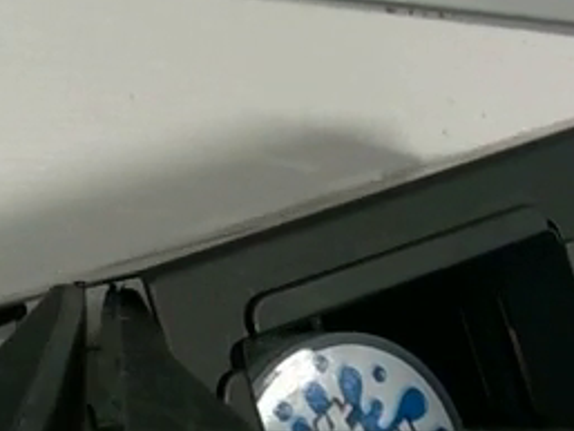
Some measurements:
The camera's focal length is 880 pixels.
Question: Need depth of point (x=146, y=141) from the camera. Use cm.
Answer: About 27.8 centimetres

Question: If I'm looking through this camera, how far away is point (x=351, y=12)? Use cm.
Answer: About 33.7 centimetres

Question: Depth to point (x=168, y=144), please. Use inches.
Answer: About 11.1 inches

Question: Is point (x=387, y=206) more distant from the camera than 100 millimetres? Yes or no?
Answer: Yes

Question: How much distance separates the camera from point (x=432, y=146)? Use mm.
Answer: About 345 millimetres

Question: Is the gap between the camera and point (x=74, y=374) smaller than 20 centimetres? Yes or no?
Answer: Yes

